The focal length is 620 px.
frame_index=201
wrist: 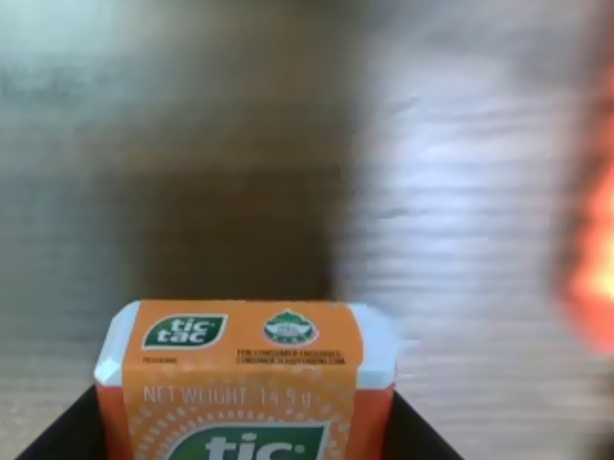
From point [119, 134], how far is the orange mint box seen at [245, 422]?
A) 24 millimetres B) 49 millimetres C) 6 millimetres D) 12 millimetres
B)
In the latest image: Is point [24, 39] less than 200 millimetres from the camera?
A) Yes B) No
A)
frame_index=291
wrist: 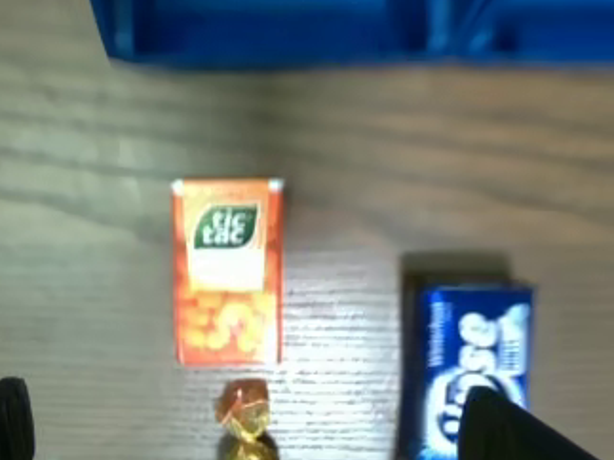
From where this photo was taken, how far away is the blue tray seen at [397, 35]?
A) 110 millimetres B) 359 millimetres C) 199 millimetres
C)
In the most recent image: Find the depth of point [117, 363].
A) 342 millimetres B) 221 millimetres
B)
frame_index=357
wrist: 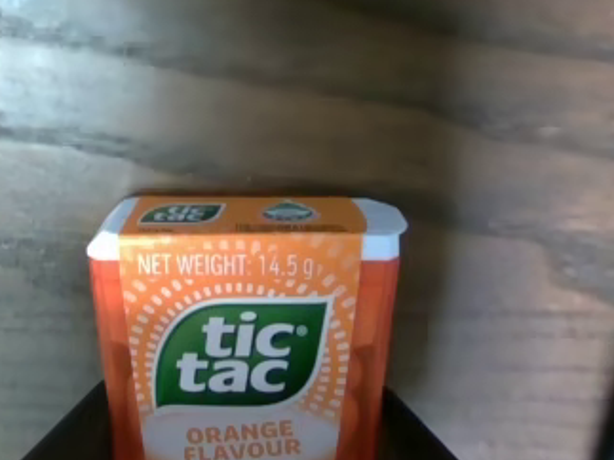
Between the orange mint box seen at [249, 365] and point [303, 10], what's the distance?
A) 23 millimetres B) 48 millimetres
B)
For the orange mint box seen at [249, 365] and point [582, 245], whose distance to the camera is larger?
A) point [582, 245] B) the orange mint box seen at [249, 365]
A)
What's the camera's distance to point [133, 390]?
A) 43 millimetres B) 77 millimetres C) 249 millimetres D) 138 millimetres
B)
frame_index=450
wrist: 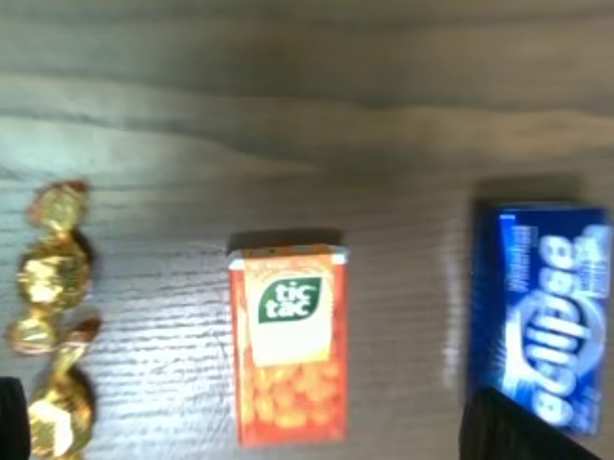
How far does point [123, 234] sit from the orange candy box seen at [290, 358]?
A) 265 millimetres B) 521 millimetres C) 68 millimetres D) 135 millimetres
C)
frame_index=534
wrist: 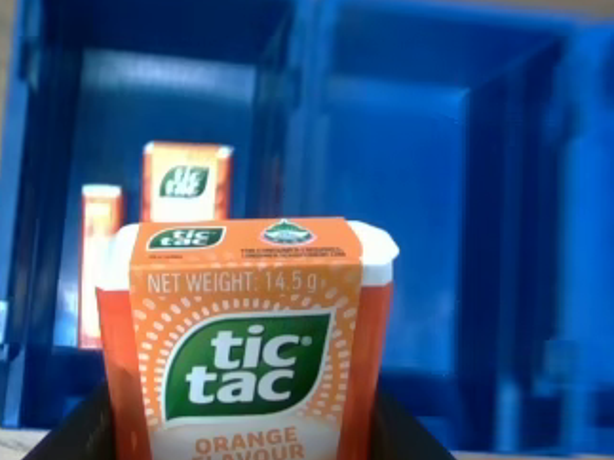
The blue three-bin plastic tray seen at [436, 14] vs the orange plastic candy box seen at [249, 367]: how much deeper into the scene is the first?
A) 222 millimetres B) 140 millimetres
B)
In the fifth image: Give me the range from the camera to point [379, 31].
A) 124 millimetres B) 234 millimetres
B)
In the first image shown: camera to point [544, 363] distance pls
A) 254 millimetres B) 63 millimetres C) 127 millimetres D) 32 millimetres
C)
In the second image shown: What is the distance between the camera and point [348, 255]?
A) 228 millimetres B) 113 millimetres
A)
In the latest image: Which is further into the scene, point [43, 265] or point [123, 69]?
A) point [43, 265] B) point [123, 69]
B)
